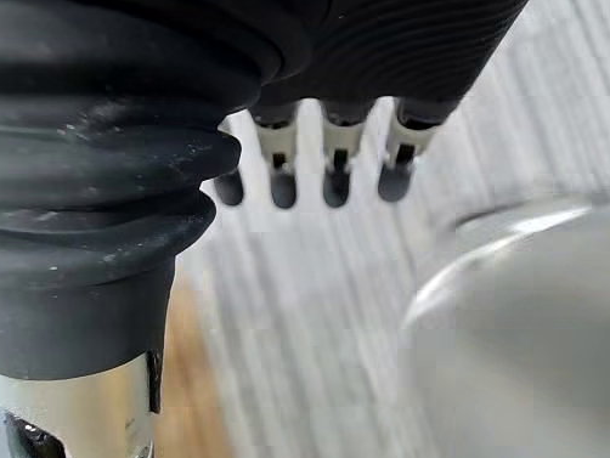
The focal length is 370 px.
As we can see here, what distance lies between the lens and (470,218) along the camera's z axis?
1.868 feet

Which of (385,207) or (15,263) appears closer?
(15,263)

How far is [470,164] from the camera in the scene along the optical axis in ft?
1.87

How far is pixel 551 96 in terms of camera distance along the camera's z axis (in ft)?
1.78

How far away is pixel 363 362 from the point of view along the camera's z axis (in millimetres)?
619

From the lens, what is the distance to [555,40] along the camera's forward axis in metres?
0.54

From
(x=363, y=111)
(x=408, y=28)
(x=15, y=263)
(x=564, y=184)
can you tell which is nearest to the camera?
(x=15, y=263)

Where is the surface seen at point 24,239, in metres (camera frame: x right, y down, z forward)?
(-0.041, 0.002, 0.052)

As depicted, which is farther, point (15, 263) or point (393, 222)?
point (393, 222)

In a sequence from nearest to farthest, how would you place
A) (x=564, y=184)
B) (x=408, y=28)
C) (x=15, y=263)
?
(x=15, y=263), (x=408, y=28), (x=564, y=184)

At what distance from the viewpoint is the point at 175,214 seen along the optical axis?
63 millimetres

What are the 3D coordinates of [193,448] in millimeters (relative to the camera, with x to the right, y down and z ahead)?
(-220, 434, 701)

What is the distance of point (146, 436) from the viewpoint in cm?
8.0

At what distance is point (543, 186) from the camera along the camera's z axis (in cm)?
54.3

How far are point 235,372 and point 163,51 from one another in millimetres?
721

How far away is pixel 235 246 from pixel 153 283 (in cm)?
63.4

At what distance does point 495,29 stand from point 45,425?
0.12m

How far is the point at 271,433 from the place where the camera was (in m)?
0.67

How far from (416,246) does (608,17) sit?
39.4 cm

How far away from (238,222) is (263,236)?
56 mm

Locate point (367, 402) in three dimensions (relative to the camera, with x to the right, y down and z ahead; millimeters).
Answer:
(105, 295, 617)

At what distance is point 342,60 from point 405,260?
1.778 ft
